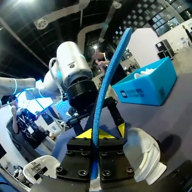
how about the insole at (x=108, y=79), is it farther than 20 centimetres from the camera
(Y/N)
N
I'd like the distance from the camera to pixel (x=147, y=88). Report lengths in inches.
The z-distance from the camera to pixel (x=147, y=88) is 12.0 inches.
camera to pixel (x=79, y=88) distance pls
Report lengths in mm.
The range from the camera to pixel (x=79, y=88) is 181 millimetres.
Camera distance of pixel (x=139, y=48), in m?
The estimated depth of pixel (x=139, y=48) from the camera is 4.482 metres.
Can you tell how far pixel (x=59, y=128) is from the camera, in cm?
Relative to the camera, pixel (x=59, y=128) sits at a depth of 382.3 centimetres.
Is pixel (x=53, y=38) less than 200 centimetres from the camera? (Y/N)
N
